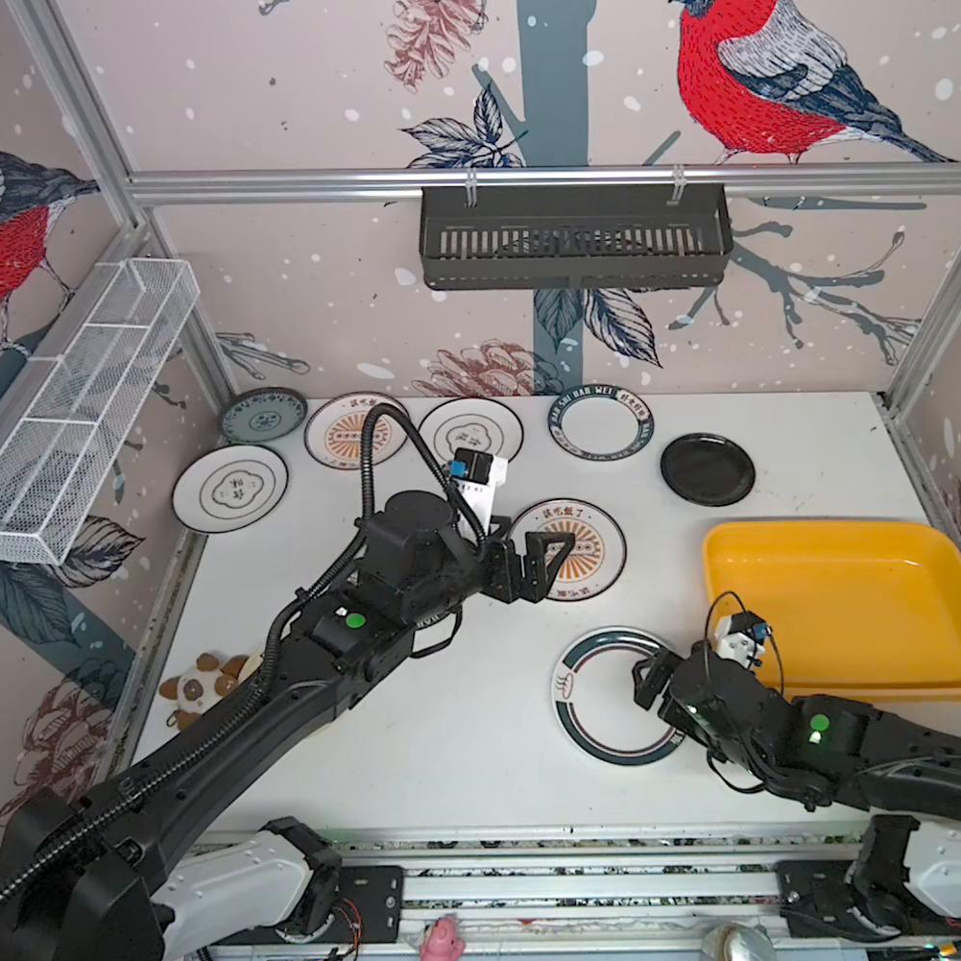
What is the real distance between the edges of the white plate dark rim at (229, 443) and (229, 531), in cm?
16.2
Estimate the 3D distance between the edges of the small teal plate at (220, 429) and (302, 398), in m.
0.146
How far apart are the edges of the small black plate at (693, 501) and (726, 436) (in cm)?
12.5
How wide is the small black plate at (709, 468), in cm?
14.9
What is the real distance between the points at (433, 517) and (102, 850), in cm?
30.6
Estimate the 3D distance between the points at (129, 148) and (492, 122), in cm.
48.0
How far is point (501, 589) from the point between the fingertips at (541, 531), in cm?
10.7
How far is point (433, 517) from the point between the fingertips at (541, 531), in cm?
19.9
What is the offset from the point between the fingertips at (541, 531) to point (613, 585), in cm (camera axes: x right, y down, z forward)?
10.5, 9.7, 21.9
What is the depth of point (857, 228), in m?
1.026
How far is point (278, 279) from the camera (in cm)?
107.8
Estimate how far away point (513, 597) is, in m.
0.666
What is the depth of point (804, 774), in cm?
57.4
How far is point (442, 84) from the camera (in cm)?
87.7
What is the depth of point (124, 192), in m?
0.927
